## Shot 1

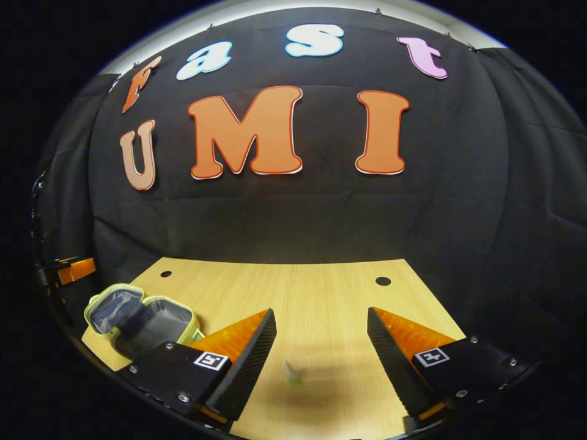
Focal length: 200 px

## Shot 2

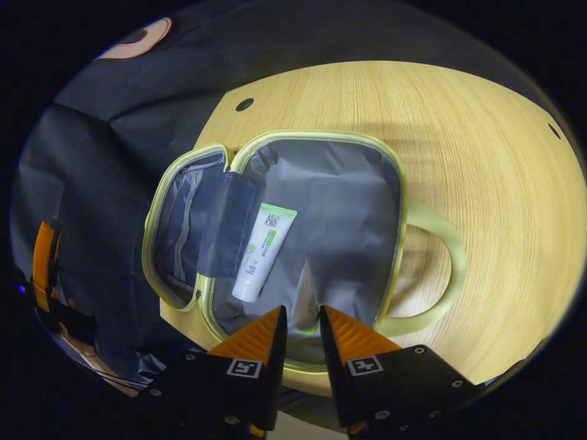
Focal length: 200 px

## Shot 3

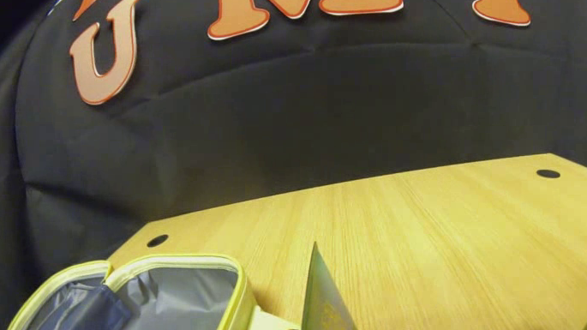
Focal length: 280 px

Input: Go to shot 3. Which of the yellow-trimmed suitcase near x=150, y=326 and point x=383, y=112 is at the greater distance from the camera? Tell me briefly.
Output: My answer is point x=383, y=112.
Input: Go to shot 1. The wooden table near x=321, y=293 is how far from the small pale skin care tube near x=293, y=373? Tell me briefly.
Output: Roughly 11.9 inches.
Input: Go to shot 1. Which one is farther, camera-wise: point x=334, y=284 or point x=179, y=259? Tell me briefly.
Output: Probably point x=179, y=259.
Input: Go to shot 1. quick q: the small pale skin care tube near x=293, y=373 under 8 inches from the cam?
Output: No.
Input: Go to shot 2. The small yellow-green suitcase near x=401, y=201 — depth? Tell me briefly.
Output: It's 6.1 inches away.
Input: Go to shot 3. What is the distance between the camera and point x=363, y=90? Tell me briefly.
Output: 20.3 inches.
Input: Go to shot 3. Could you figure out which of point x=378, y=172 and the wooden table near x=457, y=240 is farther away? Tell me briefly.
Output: I'd go with point x=378, y=172.
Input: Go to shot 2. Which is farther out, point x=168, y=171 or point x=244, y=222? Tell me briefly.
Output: It would be point x=168, y=171.
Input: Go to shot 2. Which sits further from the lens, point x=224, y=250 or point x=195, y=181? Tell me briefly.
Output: Point x=195, y=181 is deeper.
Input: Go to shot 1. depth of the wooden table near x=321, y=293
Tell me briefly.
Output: Maybe 21.9 inches.
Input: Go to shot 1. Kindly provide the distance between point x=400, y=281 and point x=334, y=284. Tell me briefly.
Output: About 9.2 inches apart.
